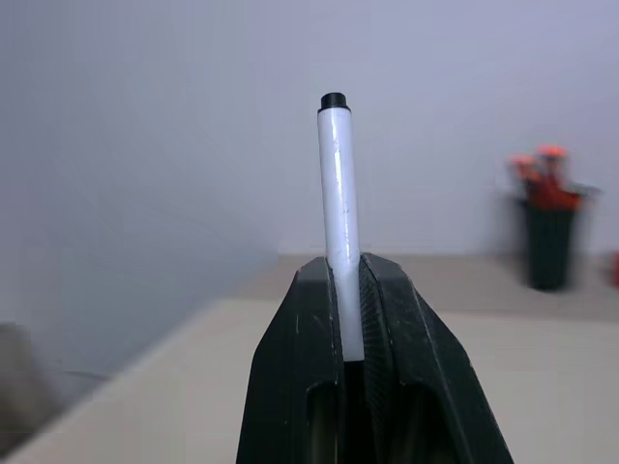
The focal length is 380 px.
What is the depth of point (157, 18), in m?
0.753
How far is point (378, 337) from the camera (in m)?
0.067
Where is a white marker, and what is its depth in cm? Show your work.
Pixel: (336, 193)
Opposite edges: (333, 104), (351, 361)
Size in pixels = sqrt((351 - 333)^2 + (361 - 104)^2) = 258 px
Physical size: about 6.7 cm
Distance = focal length * physical size / size in pixels = 380 * 6.7 / 258 = 9.9 cm
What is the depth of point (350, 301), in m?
0.091
